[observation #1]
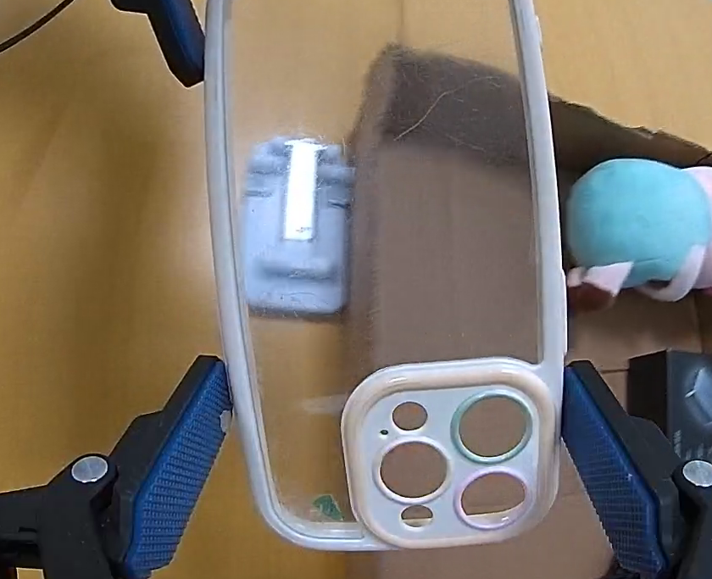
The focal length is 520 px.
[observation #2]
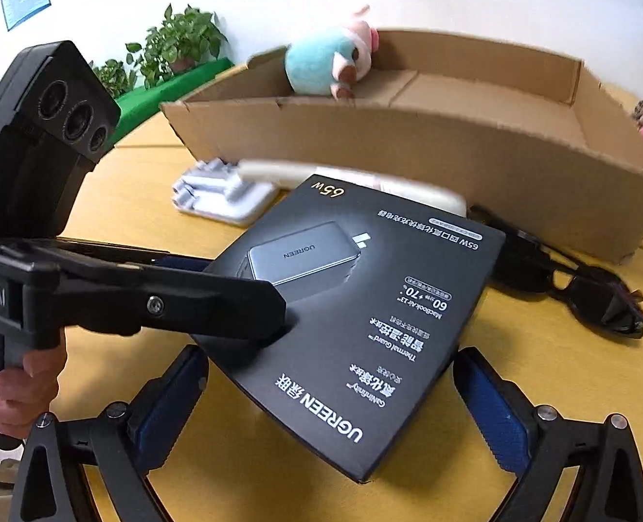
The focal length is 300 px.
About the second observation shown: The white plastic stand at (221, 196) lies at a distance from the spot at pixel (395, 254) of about 189 millimeters.
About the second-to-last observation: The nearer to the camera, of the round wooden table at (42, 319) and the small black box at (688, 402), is the round wooden table.
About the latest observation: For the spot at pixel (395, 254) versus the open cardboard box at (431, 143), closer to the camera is the spot at pixel (395, 254).
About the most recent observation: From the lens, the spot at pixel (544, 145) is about 115 millimeters away.
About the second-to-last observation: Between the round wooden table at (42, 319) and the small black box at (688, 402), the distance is 430 millimeters.
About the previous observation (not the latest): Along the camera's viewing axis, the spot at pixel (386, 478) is 112 millimeters out.
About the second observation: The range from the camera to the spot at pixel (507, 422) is 63 millimeters.
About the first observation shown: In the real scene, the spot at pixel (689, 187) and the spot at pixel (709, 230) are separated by 34 millimeters, point to point.
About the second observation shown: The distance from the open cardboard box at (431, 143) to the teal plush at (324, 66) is 239 millimeters.
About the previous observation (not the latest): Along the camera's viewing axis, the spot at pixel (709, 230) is 301 millimeters out.
